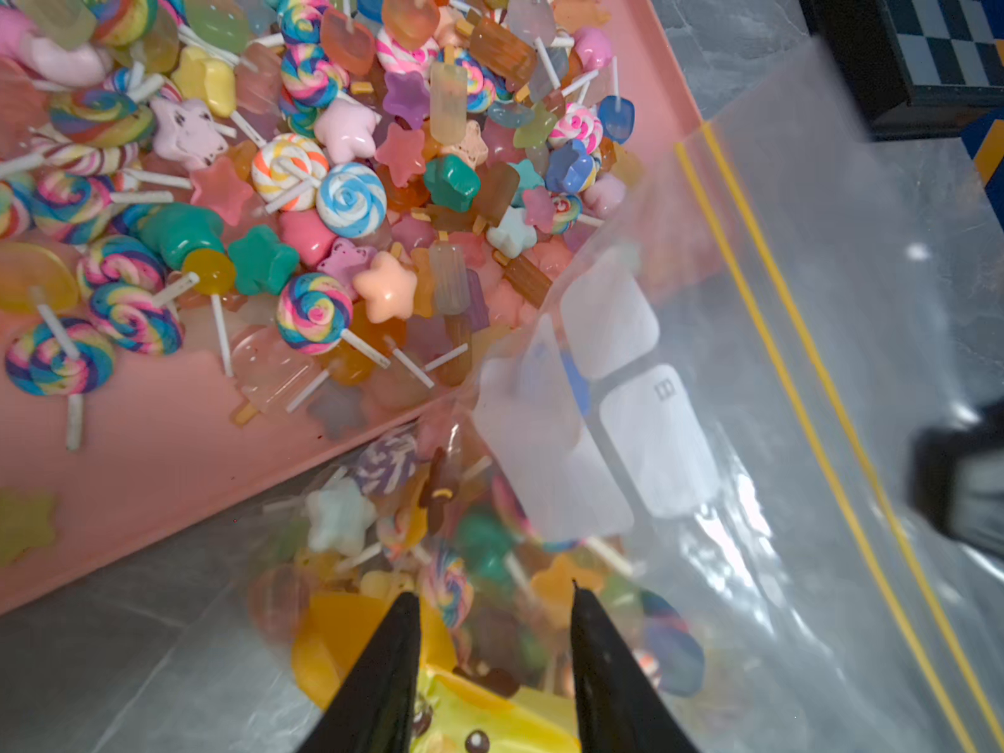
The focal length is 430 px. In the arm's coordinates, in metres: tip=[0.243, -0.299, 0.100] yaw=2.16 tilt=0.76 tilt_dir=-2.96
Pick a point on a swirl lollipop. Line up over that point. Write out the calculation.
Swirl lollipop: pixel (353, 204)
Going straight down, the gripper lands at: (426, 551)
Gap right in the picture ≈ -0.037 m
Gap up in the picture ≈ 0.123 m
Picture right, in the arm's axes = (cos(yaw), sin(yaw)) = (cos(2.16), sin(2.16)) = (-0.556, 0.831)
Picture up, in the arm's axes = (-sin(yaw), cos(yaw)) = (-0.831, -0.556)
Move = gap right × picture right + gap up × picture up = -0.037 × (-0.556, 0.831) + 0.123 × (-0.831, -0.556) = (-0.082, -0.099) m
Target = tip + move = (0.243, -0.299) + (-0.082, -0.099) = (0.161, -0.398) m
Length of the move = √((-0.082)² + (-0.099)²) = 0.129 m
Lined up before the move (within 0.02 m)? 0.129 ≥ 0.02, so no
